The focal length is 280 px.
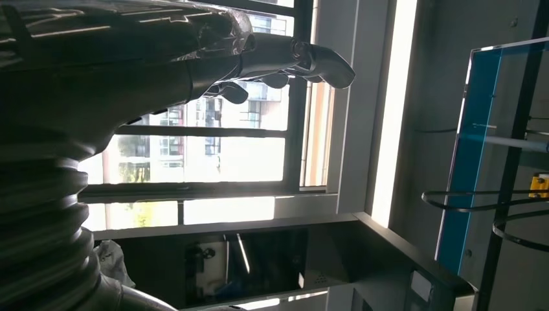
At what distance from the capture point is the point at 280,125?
3038 millimetres

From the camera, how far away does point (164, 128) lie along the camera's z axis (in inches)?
110.75

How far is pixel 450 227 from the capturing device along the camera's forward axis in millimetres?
1579

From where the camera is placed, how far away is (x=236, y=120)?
116.13 inches

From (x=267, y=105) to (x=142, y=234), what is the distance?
2.611 m

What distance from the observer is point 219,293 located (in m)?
0.509

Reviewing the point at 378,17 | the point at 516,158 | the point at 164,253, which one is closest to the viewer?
the point at 164,253

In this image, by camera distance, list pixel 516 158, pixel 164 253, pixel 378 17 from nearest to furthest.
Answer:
pixel 164 253 < pixel 516 158 < pixel 378 17

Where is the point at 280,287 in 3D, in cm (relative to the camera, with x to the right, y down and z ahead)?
(1.3, 25.2, 53.9)

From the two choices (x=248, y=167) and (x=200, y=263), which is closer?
(x=200, y=263)

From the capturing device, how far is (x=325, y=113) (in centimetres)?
309.3

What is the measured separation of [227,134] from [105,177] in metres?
1.290

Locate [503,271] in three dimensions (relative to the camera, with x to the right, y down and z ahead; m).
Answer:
(1.458, 0.725, 1.760)

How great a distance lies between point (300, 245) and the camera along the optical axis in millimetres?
537

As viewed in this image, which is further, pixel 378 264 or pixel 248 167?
pixel 248 167

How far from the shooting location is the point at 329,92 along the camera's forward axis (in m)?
3.057

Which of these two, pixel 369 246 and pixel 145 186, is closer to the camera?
pixel 369 246

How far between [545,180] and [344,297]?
2254 mm

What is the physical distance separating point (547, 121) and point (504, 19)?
72.7cm

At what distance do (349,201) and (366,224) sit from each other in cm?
251.0

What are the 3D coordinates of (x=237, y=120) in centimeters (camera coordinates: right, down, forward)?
(-38.1, -38.2, 295.2)

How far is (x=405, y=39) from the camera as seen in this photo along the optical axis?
179.2 centimetres

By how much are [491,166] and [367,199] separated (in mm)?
1359
